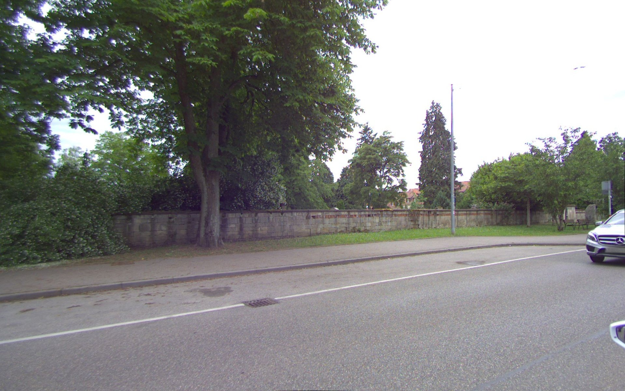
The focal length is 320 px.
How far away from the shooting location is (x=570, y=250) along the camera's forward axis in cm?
1166

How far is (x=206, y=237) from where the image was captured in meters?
11.8

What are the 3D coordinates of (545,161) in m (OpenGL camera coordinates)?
(14.63, 2.22, -20.35)

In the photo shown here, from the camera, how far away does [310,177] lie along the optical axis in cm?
4275

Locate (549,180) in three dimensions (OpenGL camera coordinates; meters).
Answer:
(15.29, 1.10, -20.89)

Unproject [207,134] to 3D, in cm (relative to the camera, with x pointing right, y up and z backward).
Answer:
(-412, 233, -1228)

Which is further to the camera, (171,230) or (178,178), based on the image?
(178,178)

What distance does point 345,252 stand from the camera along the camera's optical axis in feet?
35.1

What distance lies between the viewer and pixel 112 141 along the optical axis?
50633 mm

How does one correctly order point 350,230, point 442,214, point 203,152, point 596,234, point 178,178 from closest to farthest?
point 596,234
point 203,152
point 178,178
point 350,230
point 442,214

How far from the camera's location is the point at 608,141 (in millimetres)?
25451

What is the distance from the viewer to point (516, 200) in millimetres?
28887

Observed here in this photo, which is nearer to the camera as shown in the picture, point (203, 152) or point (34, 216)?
point (34, 216)

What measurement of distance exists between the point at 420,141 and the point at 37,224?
55.7 meters

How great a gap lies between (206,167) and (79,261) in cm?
486

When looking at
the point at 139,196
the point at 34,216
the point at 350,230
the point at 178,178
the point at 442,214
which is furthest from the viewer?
the point at 442,214

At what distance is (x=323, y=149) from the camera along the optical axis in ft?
41.5

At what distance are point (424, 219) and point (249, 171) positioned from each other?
12.8 m

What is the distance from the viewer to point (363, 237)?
14.8 m

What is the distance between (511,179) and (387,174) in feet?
111

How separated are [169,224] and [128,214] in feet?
4.83

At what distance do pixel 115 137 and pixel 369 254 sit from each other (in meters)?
57.8

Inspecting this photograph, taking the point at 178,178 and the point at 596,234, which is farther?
the point at 178,178
